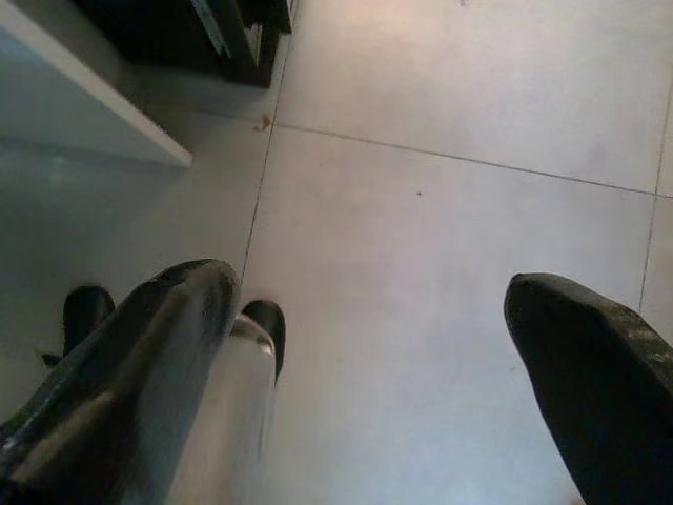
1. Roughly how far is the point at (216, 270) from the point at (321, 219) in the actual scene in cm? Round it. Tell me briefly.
Roughly 54 cm in a straight line.
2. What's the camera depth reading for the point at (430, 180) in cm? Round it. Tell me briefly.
Maybe 63 cm.
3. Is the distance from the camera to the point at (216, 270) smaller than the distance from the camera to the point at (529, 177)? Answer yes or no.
yes
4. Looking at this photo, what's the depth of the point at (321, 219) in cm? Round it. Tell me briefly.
Roughly 63 cm.
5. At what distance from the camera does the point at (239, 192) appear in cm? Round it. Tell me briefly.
64 cm from the camera.
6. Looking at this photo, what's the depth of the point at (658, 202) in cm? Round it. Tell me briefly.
Close to 64 cm.
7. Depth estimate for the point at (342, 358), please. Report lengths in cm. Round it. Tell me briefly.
Maybe 62 cm.
